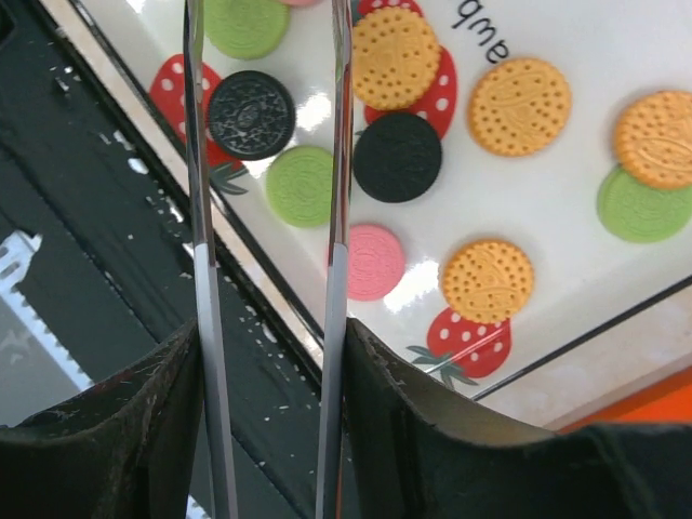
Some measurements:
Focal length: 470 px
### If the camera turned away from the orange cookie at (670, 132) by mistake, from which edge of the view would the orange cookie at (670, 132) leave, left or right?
Right.

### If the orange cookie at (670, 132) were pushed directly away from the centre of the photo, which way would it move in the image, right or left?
Right.

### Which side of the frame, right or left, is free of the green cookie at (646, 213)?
Left.

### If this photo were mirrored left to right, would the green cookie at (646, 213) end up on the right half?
No.

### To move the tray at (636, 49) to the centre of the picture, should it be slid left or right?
Left.

